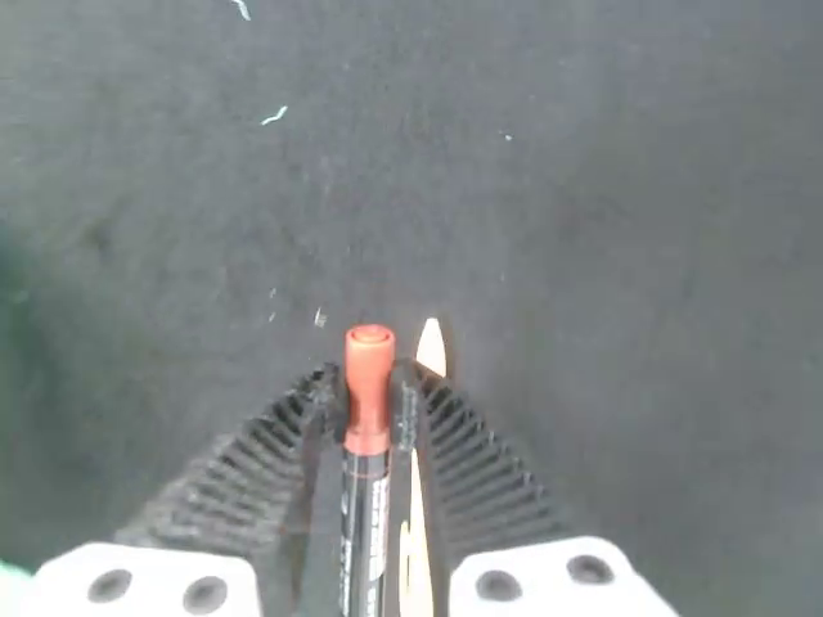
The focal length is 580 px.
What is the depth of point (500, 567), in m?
0.08
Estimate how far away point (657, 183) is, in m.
0.21
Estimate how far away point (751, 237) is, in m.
0.21
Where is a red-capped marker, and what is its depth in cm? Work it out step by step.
Pixel: (368, 359)
Edges: (343, 470), (388, 471)
Apparent span = sqrt((388 - 343)^2 + (471 - 470)^2) = 45 px
Actual span: about 1.0 cm
Distance = focal length * actual span / apparent span = 580 * 1.0 / 45 = 12.9 cm
